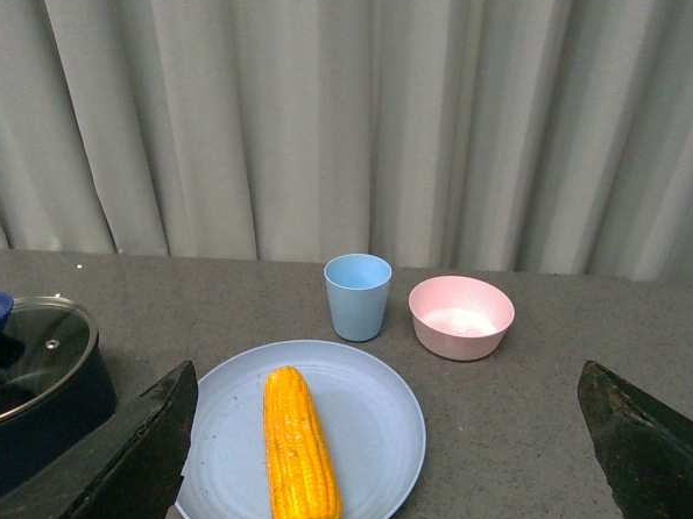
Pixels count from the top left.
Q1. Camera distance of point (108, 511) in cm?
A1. Point (108, 511) sits about 7 centimeters away.

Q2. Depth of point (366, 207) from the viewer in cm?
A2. I'd estimate 68 centimeters.

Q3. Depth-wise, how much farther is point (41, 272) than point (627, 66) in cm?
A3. About 14 centimeters.

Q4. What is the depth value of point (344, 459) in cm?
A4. The camera is 40 centimeters from point (344, 459).

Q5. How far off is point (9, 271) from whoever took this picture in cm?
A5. 69 centimeters, roughly.

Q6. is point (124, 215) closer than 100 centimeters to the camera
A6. Yes

